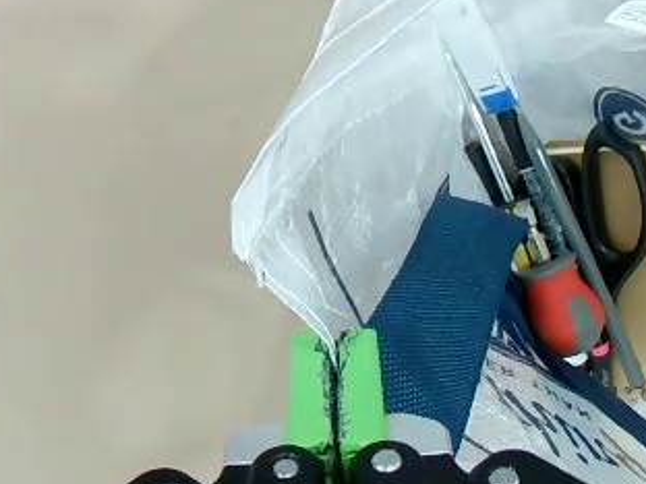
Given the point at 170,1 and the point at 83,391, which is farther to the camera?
the point at 83,391

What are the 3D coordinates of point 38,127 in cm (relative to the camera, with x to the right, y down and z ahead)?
(-13.2, -5.1, 32.7)

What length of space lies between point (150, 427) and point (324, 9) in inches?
8.67

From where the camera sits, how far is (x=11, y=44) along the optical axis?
317 millimetres

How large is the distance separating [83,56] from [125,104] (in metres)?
0.03

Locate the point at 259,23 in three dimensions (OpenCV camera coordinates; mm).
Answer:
(-29, -98, 329)

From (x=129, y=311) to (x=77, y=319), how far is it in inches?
1.03

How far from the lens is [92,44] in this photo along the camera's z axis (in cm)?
32.2

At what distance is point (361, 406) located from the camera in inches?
4.95

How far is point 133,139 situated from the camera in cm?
33.4

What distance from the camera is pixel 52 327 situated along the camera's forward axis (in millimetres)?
349

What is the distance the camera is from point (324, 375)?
0.14 m

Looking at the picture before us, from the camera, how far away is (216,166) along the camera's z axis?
1.119 ft

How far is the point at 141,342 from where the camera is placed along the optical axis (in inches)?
13.98

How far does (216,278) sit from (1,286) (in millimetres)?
106
